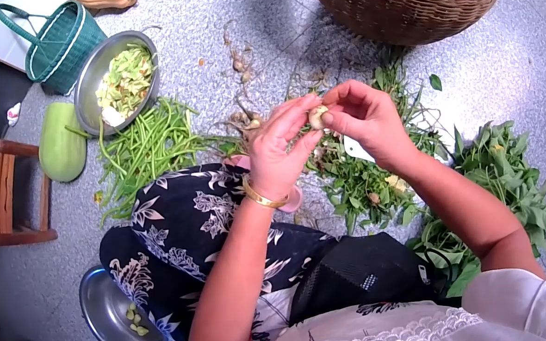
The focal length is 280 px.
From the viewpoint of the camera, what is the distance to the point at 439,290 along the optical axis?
0.309 meters

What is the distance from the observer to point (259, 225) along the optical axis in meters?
0.321

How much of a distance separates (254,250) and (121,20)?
0.973 m

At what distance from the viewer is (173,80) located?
31.06 inches

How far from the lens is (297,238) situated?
390 mm

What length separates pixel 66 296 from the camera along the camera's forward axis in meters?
0.800

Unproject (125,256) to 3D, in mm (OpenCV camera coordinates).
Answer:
(-214, 129, 360)

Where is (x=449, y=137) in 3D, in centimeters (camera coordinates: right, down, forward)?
(48.6, -8.4, 67.0)

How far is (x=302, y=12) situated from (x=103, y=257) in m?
0.794

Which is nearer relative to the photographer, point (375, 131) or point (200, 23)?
point (375, 131)

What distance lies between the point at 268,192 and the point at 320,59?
1.811 ft

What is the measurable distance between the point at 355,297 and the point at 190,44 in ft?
2.644

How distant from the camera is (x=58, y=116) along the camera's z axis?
0.666m

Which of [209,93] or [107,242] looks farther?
[209,93]

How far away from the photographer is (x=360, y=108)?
0.330 meters

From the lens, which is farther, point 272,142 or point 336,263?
point 336,263

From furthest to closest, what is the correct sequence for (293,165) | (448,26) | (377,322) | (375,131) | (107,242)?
(448,26) > (107,242) > (293,165) > (375,131) > (377,322)

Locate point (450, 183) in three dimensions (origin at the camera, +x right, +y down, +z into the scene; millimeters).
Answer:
(200, 17, 275)

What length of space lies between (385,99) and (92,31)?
37.40 inches

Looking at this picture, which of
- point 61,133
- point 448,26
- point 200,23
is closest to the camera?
point 448,26

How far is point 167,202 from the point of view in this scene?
1.171 feet

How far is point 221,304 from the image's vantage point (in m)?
0.301

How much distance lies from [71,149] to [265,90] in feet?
2.028
